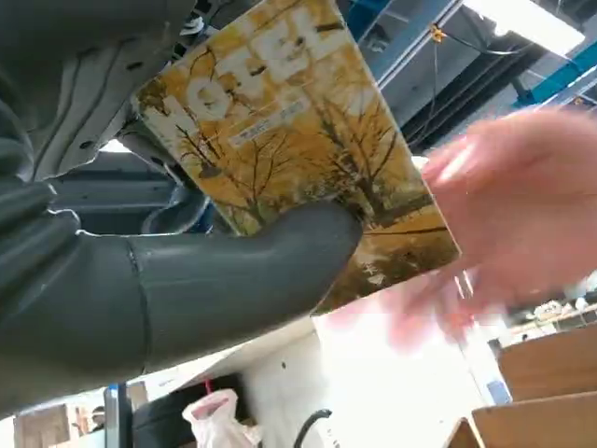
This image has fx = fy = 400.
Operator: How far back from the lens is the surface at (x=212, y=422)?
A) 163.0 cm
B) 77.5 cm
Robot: B) 77.5 cm
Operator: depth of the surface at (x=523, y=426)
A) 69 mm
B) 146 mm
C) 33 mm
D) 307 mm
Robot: B) 146 mm
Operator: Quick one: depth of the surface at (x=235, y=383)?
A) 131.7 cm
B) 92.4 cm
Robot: B) 92.4 cm
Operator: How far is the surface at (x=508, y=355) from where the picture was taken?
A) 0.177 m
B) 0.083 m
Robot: A) 0.177 m
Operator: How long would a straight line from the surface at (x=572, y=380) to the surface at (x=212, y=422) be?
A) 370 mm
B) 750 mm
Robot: B) 750 mm
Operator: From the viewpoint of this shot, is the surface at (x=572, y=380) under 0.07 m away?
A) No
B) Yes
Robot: A) No
